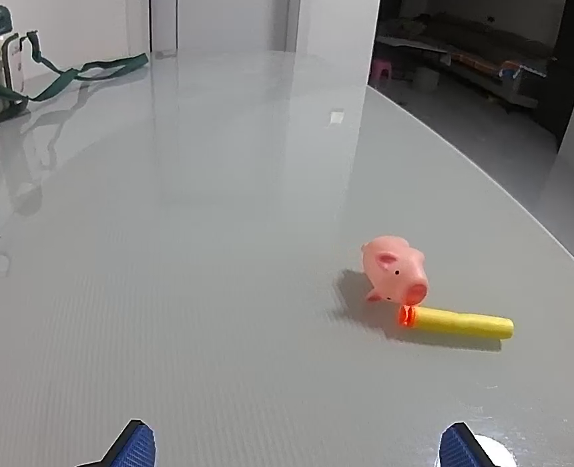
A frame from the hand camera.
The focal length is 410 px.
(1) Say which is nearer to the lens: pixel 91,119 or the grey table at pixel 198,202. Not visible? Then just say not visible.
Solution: The grey table at pixel 198,202
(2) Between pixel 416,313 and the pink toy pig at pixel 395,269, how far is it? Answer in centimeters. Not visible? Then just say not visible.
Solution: Roughly 2.7 centimeters
